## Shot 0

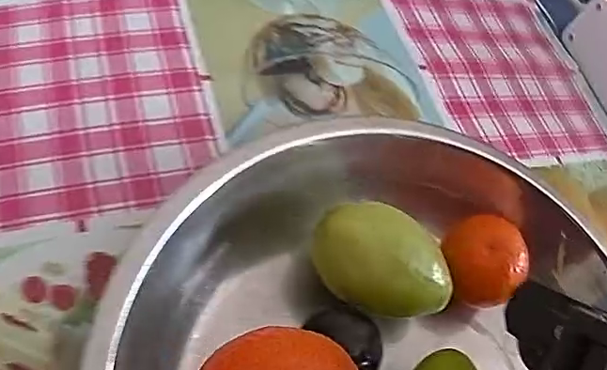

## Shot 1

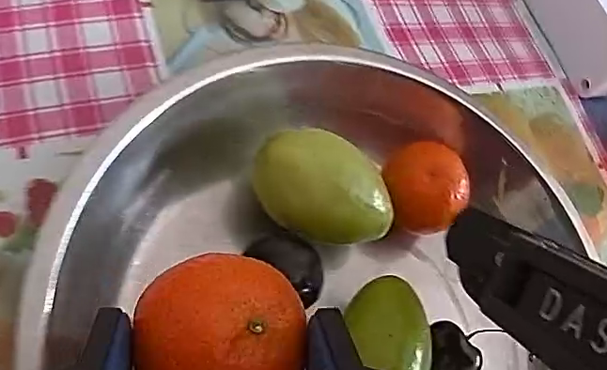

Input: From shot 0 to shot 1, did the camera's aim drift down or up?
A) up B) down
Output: B
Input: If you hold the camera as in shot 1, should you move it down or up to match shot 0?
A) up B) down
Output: A
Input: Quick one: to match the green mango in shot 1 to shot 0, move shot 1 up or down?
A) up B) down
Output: B
